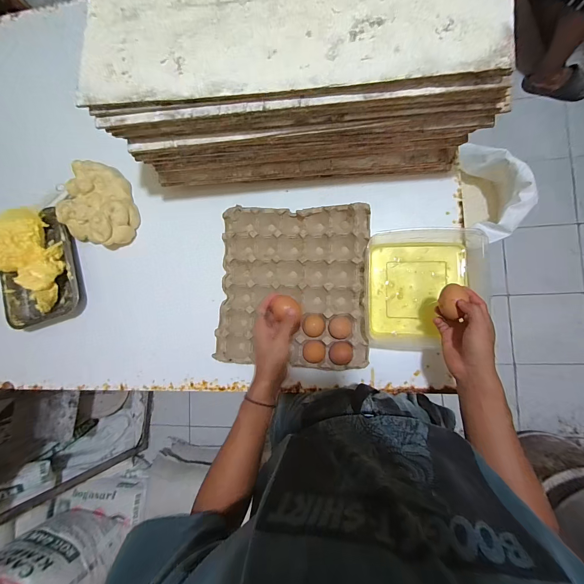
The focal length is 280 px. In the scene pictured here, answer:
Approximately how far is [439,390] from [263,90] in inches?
22.48

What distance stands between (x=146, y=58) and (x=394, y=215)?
495 millimetres

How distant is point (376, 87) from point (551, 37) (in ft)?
4.459

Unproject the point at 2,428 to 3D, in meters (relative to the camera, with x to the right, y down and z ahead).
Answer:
(-1.280, 0.604, 1.254)

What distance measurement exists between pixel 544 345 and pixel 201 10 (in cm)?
157.7

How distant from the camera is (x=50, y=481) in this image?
1.202 meters

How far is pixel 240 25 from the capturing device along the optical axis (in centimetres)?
38.9

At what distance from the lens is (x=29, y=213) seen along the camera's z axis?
66.5 cm

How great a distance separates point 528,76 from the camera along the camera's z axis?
122.5 centimetres

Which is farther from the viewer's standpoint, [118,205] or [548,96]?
[548,96]

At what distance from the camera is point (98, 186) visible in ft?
2.112

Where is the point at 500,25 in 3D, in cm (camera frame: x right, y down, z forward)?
(24.4, -31.1, 33.2)

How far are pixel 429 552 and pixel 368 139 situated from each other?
1.721 feet

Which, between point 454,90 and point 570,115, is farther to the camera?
point 570,115

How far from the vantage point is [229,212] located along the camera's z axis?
23.05 inches

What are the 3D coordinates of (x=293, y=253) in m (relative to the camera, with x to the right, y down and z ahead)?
(0.003, -0.080, 0.588)

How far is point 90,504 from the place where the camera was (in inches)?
49.39

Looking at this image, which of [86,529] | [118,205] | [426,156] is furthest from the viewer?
[86,529]

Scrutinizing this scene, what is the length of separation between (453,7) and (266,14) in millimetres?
235

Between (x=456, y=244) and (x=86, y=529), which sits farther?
(x=86, y=529)

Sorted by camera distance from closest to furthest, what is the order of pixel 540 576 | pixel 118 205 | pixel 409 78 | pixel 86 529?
pixel 540 576 < pixel 409 78 < pixel 118 205 < pixel 86 529

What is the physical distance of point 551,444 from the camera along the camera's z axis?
3.269ft

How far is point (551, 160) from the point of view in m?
1.212
